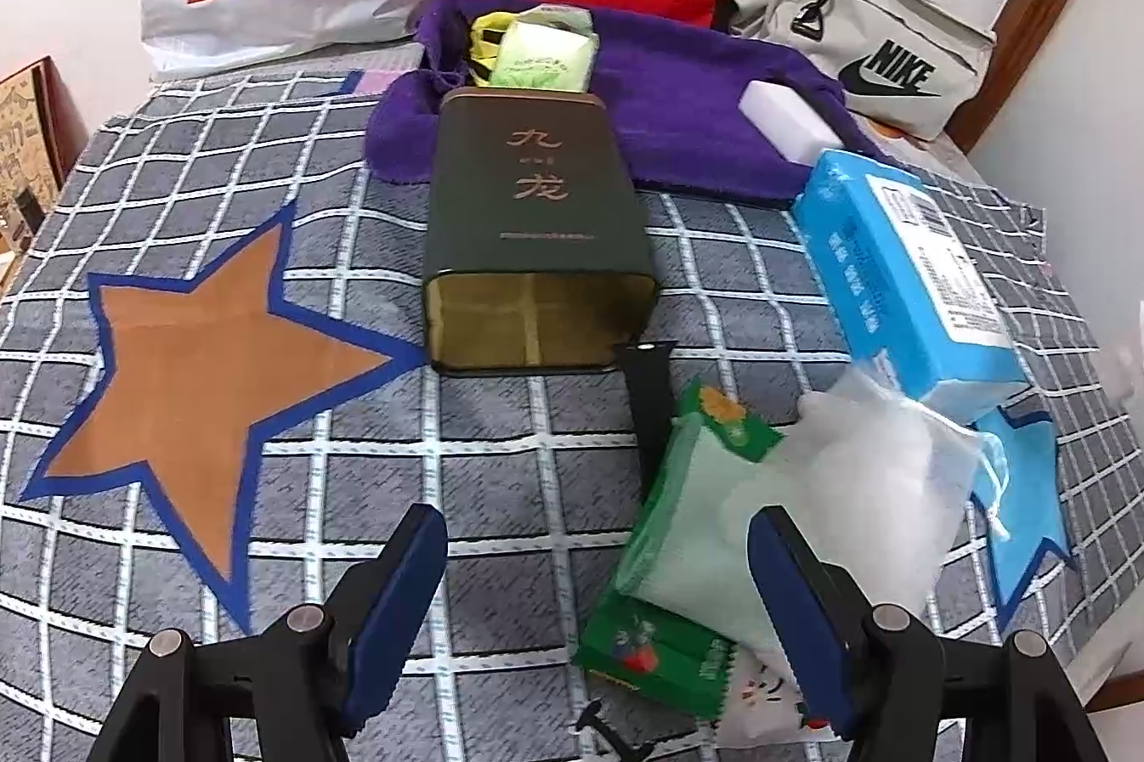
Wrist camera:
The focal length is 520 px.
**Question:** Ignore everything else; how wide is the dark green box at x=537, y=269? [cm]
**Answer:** Approximately 7.4 cm.

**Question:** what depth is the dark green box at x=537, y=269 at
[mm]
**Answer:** Approximately 158 mm.

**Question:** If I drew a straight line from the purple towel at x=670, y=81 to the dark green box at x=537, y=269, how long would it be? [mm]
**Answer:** Approximately 300 mm.

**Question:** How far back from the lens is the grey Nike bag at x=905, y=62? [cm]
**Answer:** Approximately 39.3 cm.

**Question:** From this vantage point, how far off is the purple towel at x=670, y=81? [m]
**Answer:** Approximately 0.365 m.

